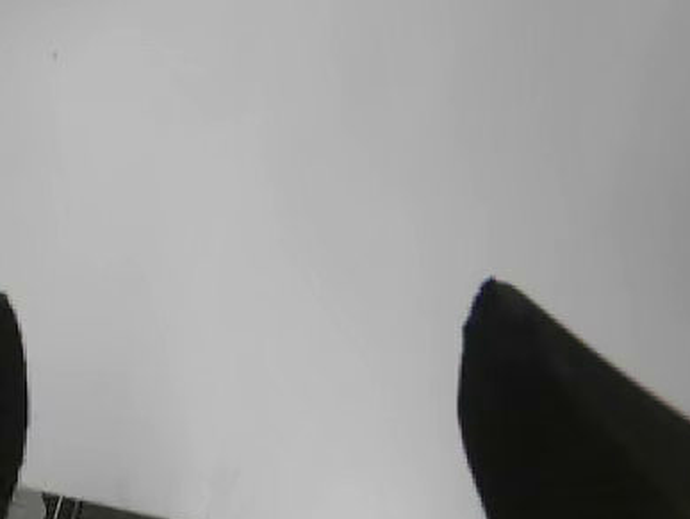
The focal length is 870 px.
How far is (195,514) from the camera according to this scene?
1.057 feet

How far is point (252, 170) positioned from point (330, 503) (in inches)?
4.92

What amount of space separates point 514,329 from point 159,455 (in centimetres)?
23.6

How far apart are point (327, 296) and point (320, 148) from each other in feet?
0.177

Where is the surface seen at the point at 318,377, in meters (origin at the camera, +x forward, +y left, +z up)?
(0.324, 0.010, -0.043)

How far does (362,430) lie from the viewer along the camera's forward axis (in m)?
0.330

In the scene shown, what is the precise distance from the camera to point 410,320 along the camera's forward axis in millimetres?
327

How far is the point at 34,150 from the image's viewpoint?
29.6cm

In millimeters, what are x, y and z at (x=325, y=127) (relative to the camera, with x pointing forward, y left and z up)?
(313, 7, 47)

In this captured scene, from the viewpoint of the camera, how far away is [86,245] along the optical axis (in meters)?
0.303

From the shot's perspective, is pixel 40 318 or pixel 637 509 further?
pixel 40 318

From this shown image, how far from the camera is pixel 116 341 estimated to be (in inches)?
12.19

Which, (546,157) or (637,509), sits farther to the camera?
(546,157)

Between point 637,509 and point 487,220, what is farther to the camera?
point 487,220

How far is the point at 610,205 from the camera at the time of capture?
13.18 inches

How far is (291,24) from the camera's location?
0.306 m

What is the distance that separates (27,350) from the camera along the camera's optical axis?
0.305 meters

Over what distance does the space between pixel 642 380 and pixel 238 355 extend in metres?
0.151

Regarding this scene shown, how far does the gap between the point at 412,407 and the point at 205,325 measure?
0.082 metres

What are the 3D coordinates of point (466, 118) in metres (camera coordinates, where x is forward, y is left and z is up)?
(0.321, -0.044, 0.051)
